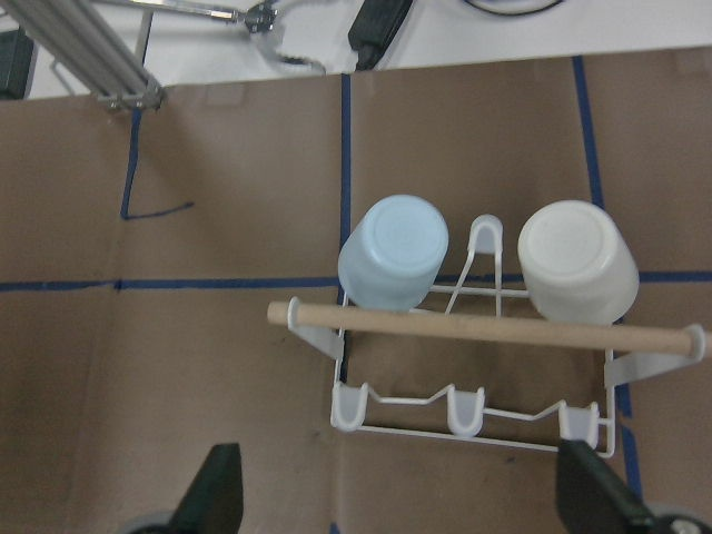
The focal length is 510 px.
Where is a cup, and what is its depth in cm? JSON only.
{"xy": [392, 256], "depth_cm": 32.8}
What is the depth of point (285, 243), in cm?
51.2
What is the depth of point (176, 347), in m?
0.499
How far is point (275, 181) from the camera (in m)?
0.533
